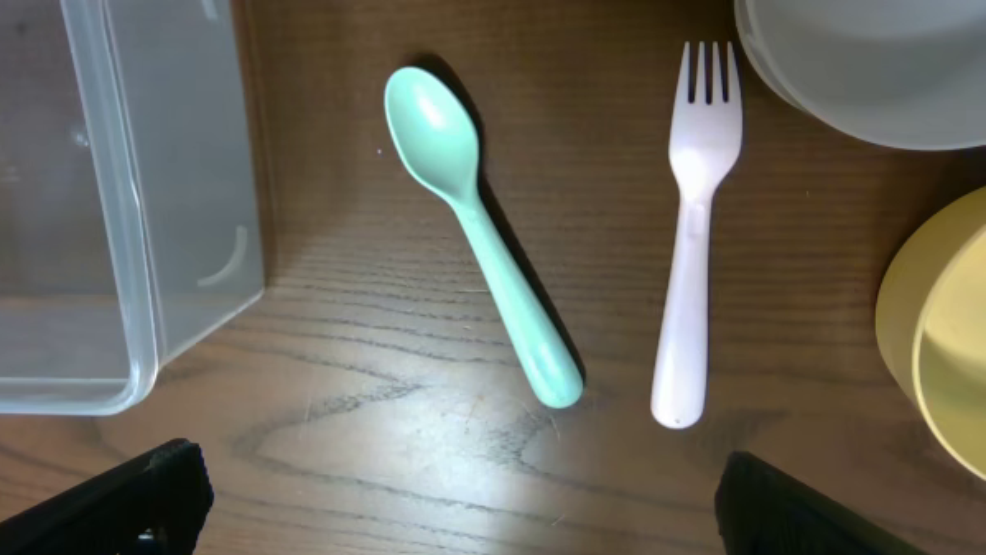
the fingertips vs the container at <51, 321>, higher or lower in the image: lower
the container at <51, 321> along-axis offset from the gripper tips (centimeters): 17.7
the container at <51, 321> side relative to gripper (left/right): left
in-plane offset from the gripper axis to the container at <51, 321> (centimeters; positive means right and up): [-21.5, -5.9]
